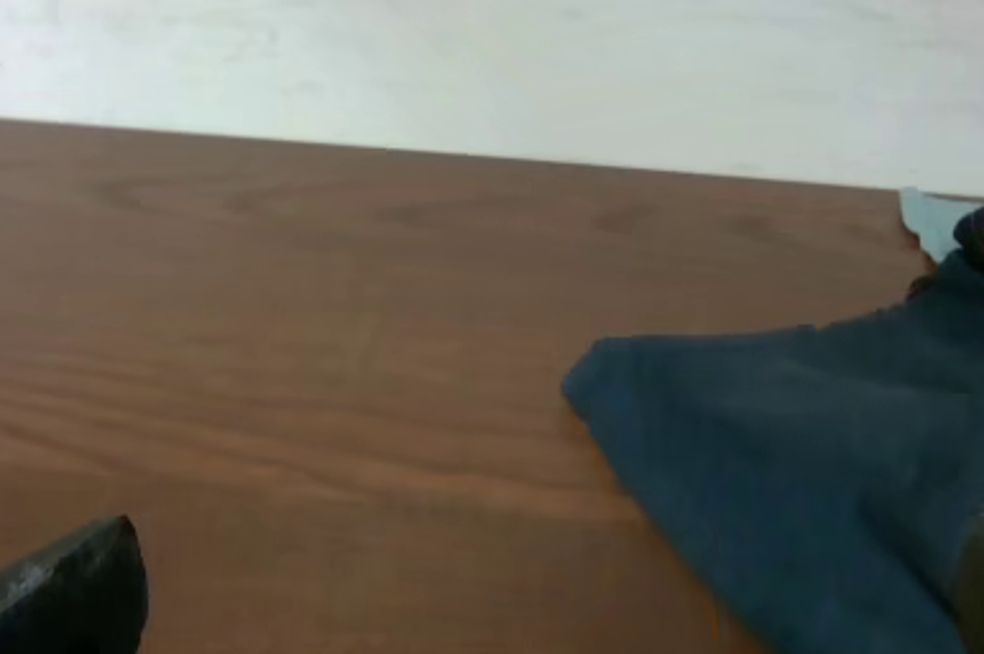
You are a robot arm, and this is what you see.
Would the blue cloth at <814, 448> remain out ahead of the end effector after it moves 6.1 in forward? Yes.
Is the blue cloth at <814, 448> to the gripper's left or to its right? Right.
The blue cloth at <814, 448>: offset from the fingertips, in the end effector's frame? Right: 4.2 in / down: 4.9 in / forward: 7.8 in.
